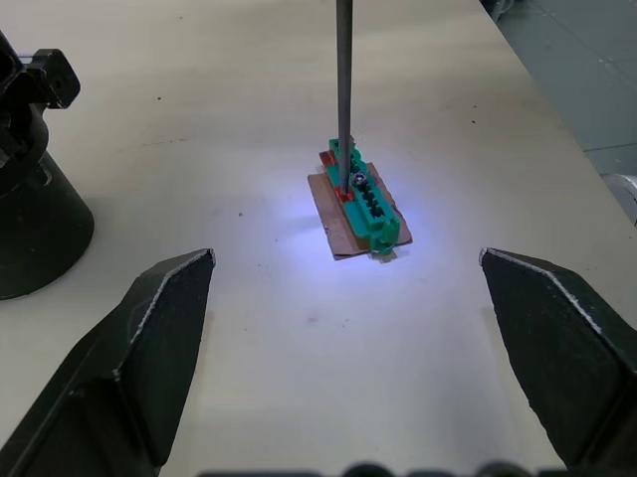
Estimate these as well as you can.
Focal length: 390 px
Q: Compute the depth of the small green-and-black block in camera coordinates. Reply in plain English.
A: Depth: 13.1 cm.
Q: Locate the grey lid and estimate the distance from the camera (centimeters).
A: I can't find the grey lid in this picture.
